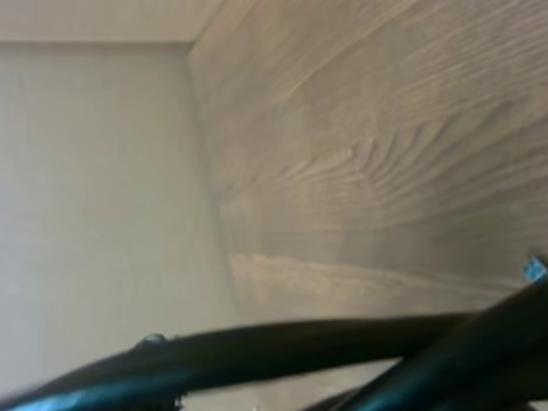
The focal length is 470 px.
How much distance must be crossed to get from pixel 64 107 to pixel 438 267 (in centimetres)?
68.8

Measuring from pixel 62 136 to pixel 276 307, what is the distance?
18.07 inches

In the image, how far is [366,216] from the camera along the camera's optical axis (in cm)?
45.8

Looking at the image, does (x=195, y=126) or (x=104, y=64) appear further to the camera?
(x=195, y=126)

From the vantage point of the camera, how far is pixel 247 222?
759mm

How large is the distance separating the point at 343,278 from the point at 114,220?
47.8 centimetres

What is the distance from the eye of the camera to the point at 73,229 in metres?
0.81

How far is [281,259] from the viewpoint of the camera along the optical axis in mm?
666

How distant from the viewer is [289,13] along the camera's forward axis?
0.51m

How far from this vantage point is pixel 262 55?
23.58 inches

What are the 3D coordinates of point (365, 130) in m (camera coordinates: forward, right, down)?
(0.433, 0.086, -0.070)

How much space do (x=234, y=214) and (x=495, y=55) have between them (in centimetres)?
57.3

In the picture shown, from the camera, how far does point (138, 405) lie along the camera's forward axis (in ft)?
0.24

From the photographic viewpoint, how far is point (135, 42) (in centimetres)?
79.2

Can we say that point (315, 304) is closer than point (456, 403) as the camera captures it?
No

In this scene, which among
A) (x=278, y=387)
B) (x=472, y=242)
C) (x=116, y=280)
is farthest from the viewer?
(x=116, y=280)

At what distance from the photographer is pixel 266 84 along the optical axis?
603 mm

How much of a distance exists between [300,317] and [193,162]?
0.39 m

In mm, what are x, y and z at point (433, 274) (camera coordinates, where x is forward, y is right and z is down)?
(385, 133, 57)

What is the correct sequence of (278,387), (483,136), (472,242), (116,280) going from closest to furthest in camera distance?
(483,136), (472,242), (278,387), (116,280)

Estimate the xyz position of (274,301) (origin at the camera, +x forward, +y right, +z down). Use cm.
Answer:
(72.6, 0.2, 14.6)

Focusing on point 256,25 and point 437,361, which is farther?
point 256,25

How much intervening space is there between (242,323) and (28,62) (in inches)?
22.87
